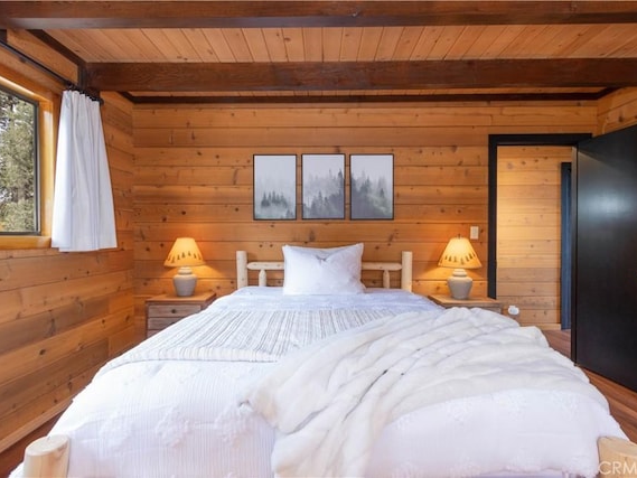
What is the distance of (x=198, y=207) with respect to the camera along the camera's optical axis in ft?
10.8

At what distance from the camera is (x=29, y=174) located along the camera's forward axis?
2.27 m

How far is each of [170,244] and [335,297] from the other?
1.74 meters

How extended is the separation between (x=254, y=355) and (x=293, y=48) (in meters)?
2.12

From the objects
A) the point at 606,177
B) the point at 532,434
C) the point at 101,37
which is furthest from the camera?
the point at 606,177

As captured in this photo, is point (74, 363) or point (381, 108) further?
point (381, 108)

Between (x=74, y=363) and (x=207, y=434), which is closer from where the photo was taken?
(x=207, y=434)

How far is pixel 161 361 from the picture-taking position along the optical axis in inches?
49.1

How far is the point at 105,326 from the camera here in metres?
2.88

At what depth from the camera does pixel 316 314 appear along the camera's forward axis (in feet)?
6.63

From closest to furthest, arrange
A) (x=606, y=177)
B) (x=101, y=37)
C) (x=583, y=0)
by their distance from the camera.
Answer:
(x=583, y=0) < (x=101, y=37) < (x=606, y=177)

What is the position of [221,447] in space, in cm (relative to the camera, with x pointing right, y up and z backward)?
(-29, -63, -106)

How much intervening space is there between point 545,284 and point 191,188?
14.0ft

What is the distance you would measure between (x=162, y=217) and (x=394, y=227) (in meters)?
2.17

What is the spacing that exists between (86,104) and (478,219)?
3.32 meters

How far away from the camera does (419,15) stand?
6.09 ft

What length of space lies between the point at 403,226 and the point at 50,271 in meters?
2.73

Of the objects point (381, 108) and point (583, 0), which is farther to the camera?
point (381, 108)

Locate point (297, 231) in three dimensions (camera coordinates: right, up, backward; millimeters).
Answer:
(-198, 73, -3292)

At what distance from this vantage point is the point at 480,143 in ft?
10.7

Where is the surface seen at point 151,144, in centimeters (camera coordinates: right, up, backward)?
(-156, 88, -331)

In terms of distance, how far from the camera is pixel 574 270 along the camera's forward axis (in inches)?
126

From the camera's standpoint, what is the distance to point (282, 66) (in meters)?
2.62
